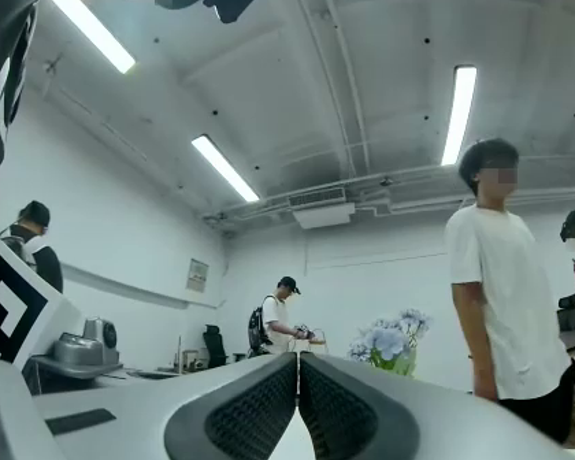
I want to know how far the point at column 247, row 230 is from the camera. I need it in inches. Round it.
168 in from the camera.
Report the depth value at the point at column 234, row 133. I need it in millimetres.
2562 mm from the camera.
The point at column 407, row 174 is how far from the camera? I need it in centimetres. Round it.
Looks like 296 cm.
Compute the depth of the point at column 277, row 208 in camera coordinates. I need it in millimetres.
It's roughly 3438 mm from the lens.
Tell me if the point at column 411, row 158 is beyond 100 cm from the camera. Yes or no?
Yes
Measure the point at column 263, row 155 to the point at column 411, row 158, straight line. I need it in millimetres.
Approximately 2298 mm.
